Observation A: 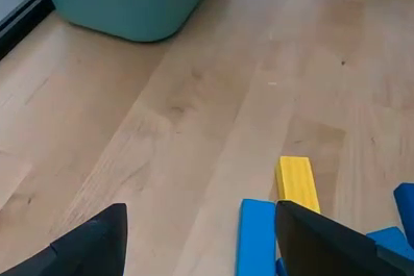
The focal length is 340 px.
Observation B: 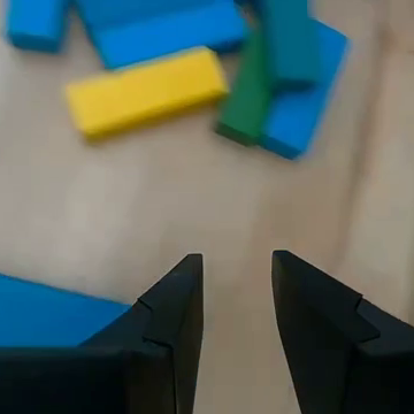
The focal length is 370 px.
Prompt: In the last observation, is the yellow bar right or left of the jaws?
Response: Left

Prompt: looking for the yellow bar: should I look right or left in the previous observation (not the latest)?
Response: Right

